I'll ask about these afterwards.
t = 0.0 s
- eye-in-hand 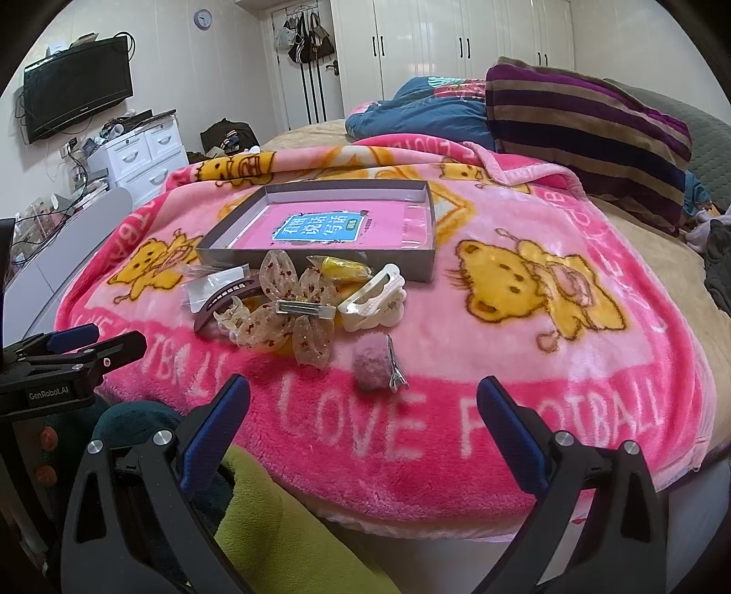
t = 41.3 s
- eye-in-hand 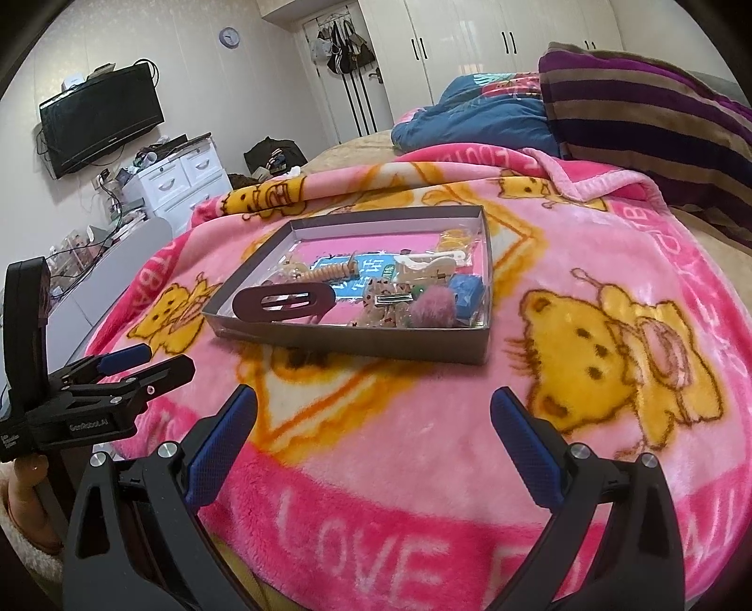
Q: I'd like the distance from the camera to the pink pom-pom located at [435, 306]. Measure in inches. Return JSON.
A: {"estimate_in": 8.2}
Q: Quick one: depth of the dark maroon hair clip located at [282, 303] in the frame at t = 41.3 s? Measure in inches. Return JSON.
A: {"estimate_in": 10.3}
